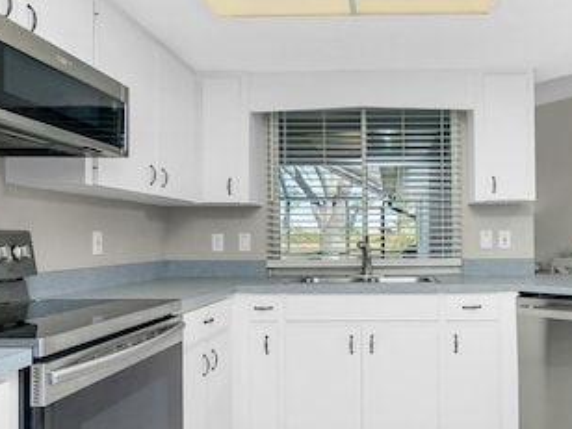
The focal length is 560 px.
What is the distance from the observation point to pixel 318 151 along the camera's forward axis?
11.8ft

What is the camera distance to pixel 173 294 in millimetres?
2471

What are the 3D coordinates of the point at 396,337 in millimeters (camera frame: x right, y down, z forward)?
(571, 630, 2767)

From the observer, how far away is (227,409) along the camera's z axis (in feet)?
9.15

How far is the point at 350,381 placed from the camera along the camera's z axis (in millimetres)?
2799

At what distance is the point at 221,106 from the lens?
3.43m

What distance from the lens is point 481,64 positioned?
3032mm

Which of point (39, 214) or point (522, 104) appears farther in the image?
point (522, 104)

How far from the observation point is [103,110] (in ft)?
6.97

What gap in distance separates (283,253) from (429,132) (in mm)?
1208

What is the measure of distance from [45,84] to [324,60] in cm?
166

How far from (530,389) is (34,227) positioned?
234cm

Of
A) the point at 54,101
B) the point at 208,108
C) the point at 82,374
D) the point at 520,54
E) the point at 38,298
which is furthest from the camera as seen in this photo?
the point at 208,108

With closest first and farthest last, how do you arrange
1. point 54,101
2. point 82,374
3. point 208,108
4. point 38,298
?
1. point 82,374
2. point 54,101
3. point 38,298
4. point 208,108

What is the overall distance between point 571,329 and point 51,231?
234 centimetres

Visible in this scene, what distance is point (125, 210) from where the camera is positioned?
3198 millimetres

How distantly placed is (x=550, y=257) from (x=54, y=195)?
5.50 m

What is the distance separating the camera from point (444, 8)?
2356 millimetres

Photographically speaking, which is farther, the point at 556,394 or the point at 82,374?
the point at 556,394

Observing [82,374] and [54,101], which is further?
[54,101]

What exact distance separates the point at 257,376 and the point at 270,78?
1.70 m

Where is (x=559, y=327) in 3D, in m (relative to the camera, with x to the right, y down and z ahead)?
(1.31, 0.54, 2.45)

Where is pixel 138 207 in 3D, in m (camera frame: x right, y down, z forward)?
(-0.80, -0.03, 3.36)
